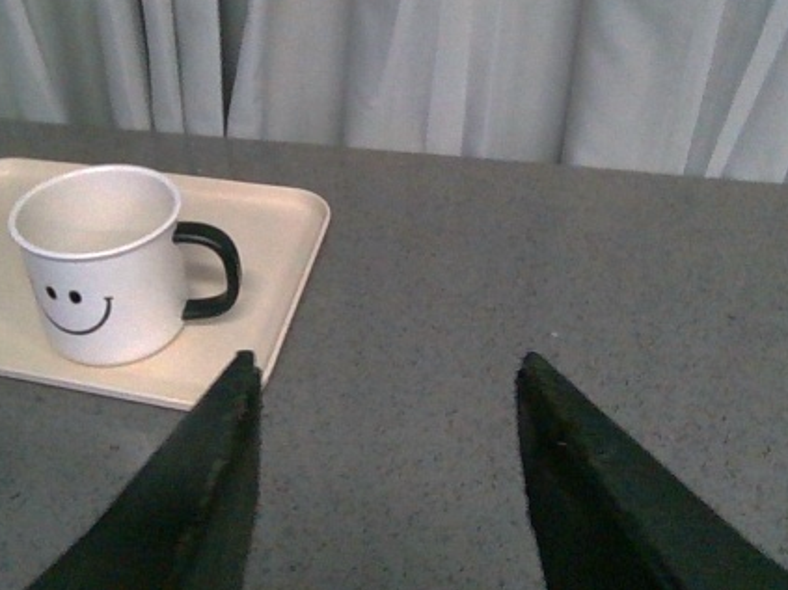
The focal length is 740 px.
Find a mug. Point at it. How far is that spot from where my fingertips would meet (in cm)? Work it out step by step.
Where the fingertips would meet: pixel (386, 374), depth ~ 10.0 cm
Mug: pixel (97, 231), depth ~ 46.2 cm
Forward = object depth - fingertip depth = 46.2 - 10.0 = 36.2 cm
Right of the fingertips ~ -15.2 cm
Down from the fingertips ~ -0.8 cm
Distance = sqrt(forward**2 + right**2 + down**2) = sqrt(36.2**2 + (-15.2)**2 + (-0.8)**2) = 39.3 cm
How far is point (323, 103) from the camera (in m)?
0.665
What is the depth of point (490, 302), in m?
0.480
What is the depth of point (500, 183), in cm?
61.3
